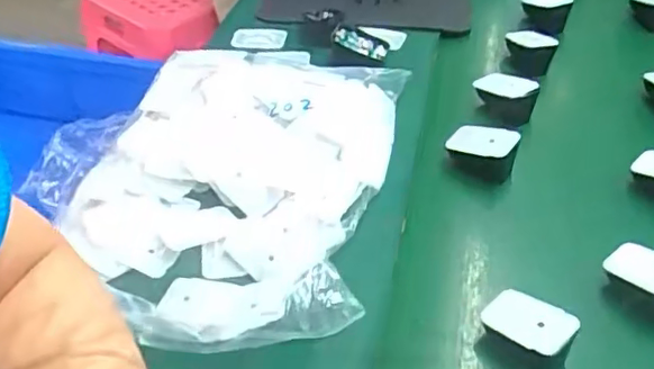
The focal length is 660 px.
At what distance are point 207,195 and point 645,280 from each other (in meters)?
0.400

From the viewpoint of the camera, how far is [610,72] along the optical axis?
2.989 ft

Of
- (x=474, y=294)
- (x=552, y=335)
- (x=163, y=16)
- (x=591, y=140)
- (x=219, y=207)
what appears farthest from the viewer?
(x=163, y=16)

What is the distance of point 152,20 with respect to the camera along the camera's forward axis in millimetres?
1528

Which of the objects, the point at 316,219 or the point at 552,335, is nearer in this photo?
the point at 552,335

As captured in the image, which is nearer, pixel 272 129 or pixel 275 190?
pixel 275 190

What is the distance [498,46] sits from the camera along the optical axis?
33.09 inches

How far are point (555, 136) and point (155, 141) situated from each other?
48.6cm

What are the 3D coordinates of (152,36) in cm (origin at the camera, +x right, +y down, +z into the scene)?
(-39.6, -33.6, 152.4)

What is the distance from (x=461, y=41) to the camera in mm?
852

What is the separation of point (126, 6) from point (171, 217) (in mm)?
1131

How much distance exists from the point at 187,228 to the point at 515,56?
18.65 inches

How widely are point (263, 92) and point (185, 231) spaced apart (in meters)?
0.180

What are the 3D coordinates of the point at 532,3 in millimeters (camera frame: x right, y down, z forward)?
(284, -250, 899)

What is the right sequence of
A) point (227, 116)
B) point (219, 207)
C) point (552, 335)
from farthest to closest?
1. point (227, 116)
2. point (219, 207)
3. point (552, 335)

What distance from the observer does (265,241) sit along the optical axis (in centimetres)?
59.1

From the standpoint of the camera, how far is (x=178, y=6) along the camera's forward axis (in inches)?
57.74

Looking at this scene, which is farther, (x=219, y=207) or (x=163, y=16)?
(x=163, y=16)

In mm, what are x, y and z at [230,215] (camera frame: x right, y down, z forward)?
(-89, 29, 620)

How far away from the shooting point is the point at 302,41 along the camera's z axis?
85.4 centimetres

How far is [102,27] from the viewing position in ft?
5.705

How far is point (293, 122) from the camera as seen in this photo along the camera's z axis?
0.674 metres

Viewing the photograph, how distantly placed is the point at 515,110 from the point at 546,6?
25.1cm
